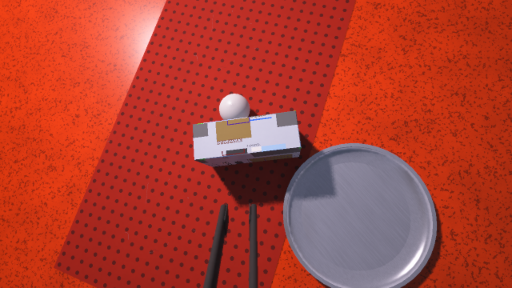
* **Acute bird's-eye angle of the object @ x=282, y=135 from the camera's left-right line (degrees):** 6 deg
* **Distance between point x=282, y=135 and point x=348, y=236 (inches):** 6.2 inches
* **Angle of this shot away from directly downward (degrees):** 13 deg
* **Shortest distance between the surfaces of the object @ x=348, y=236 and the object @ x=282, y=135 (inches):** 0.4 inches
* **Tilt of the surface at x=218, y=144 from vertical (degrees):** 90 deg
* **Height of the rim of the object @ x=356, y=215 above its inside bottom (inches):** 0.5 inches
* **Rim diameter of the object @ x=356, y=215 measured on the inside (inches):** 6.9 inches
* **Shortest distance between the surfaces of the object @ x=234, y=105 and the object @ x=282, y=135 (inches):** 0.4 inches
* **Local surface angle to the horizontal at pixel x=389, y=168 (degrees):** 18 deg
